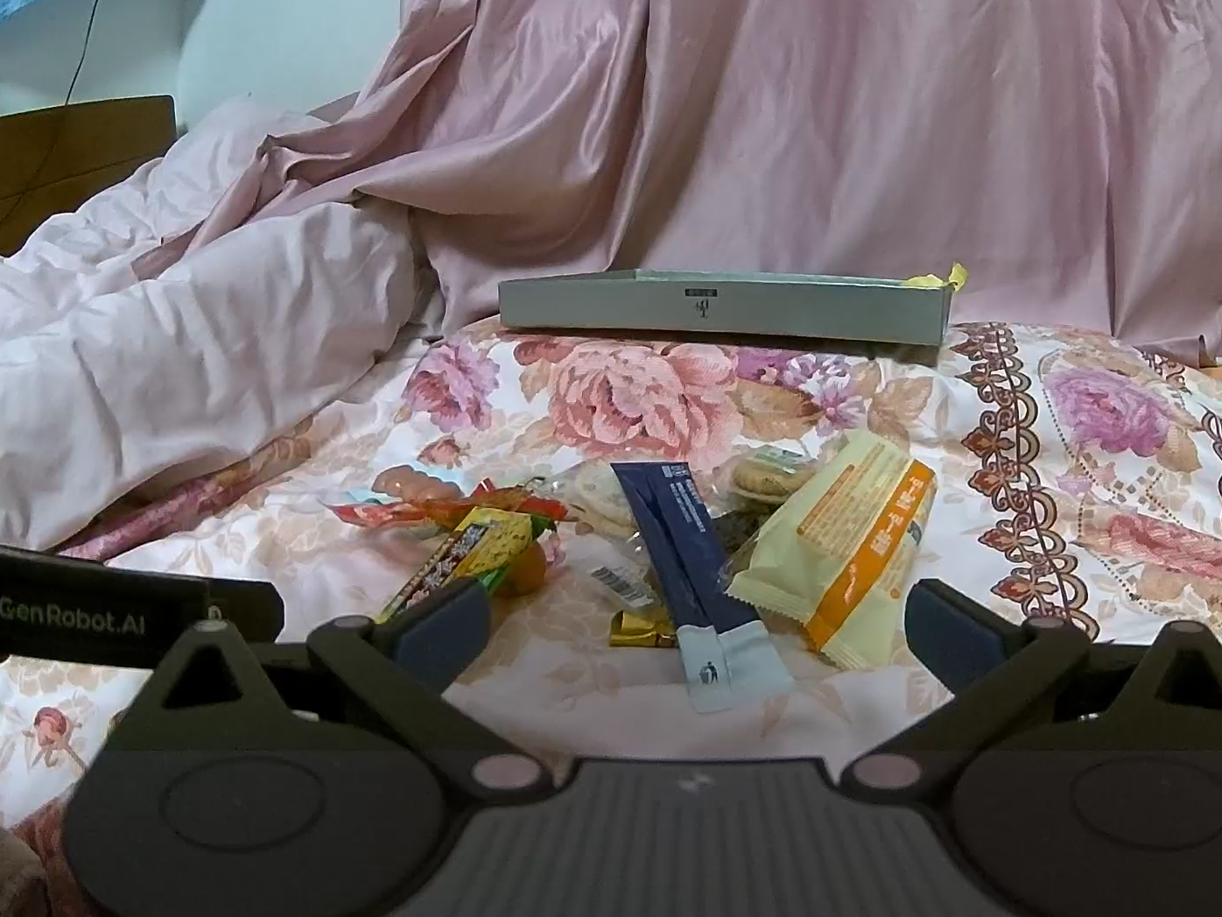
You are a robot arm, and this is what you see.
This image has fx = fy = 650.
Query: Compute the depth of the cream-and-orange packet in camera coordinates.
Result: 10 inches
Query: Who's farther from the camera here, the navy sachet or the grey tray?
Result: the grey tray
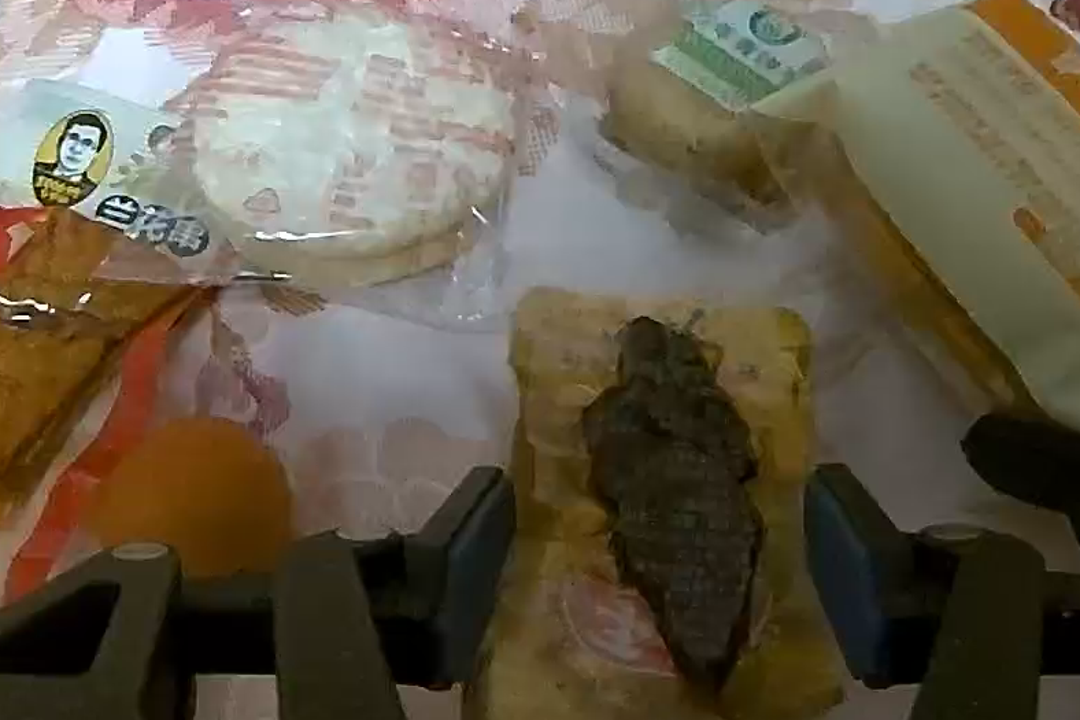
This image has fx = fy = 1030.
Query: Compute the depth of the dark dried snack in camera coordinates.
Result: 6 inches
